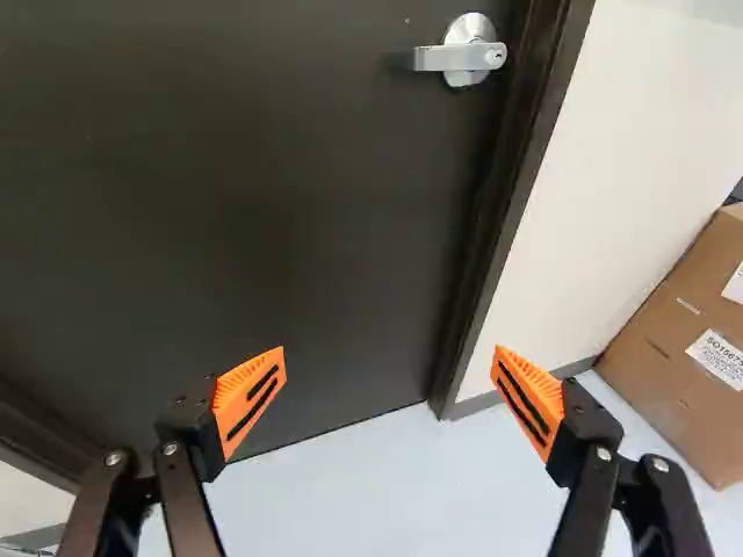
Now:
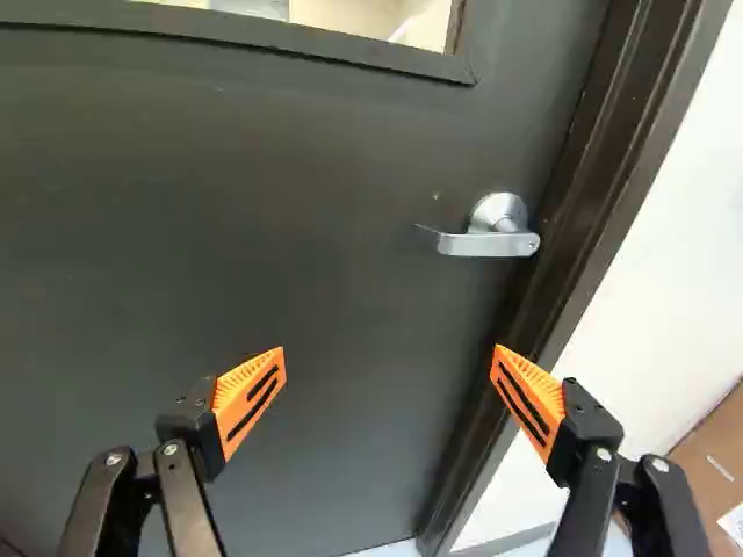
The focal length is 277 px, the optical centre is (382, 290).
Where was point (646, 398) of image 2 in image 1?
[616, 241]
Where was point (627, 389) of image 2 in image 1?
[598, 230]
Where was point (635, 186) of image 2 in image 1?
out of view
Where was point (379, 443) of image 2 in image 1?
[383, 306]
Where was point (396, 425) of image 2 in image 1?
[397, 286]
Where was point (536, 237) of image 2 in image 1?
[503, 47]
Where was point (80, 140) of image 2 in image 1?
out of view
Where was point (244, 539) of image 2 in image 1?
[282, 405]
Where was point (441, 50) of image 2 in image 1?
out of view
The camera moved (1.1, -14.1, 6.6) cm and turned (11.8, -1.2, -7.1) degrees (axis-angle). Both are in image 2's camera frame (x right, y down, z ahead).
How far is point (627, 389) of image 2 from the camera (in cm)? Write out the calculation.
Same point in image 1: (598, 230)
Lens distortion: small
Corrected for the turn = (598, 230) rotated by (-11.8, 1.2, 7.1) degrees = (607, 315)
Shift in y = 315 - 389 = -74 px
Pixels from centre = 315 - 290 = 25 px
Depth = (focal length × move down - pixels from centre × move ahead) / shift = (277 × (-14.1) - 25 × 6.6) / (-74) = (-3905.7 - 165) / (-74) = -4070.7 / (-74) = 55.0 cm
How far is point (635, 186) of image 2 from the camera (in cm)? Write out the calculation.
Same point in image 1: out of view, so can't triangulate
Depth by eye ≈ 28.8 cm
